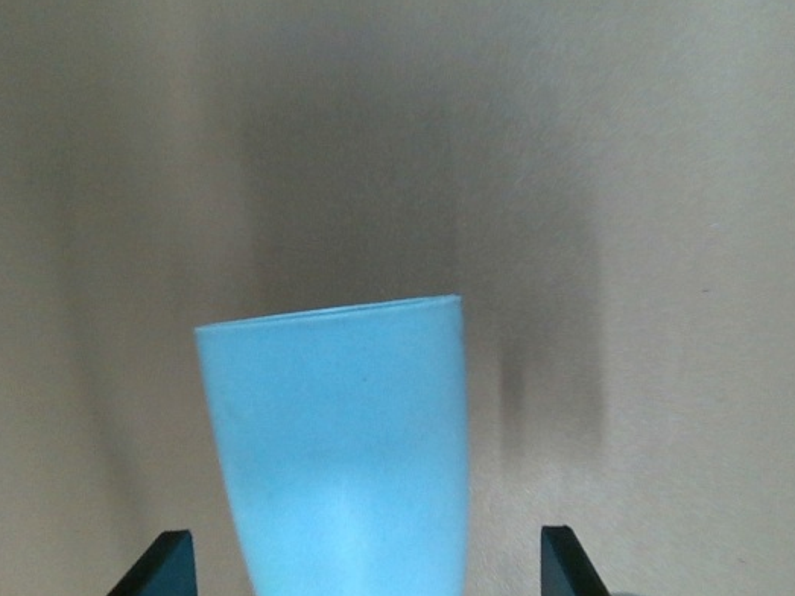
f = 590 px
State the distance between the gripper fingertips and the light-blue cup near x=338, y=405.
4.8 cm

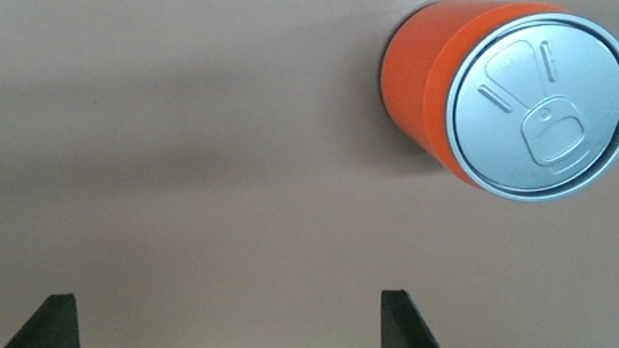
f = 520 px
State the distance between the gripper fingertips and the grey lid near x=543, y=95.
37.4 cm

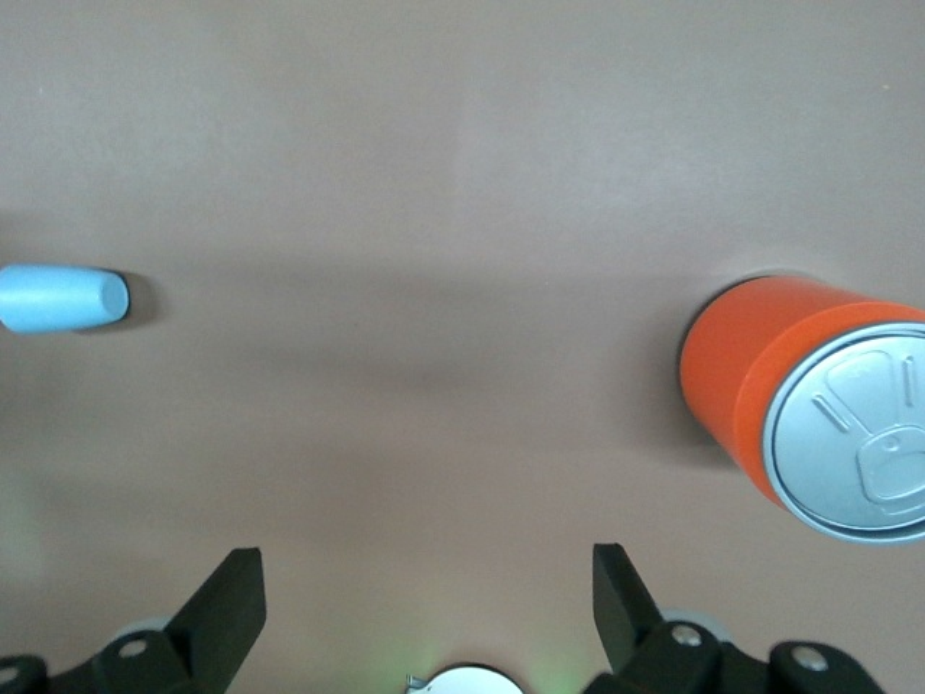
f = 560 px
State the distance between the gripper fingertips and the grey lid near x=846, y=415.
35.6 cm

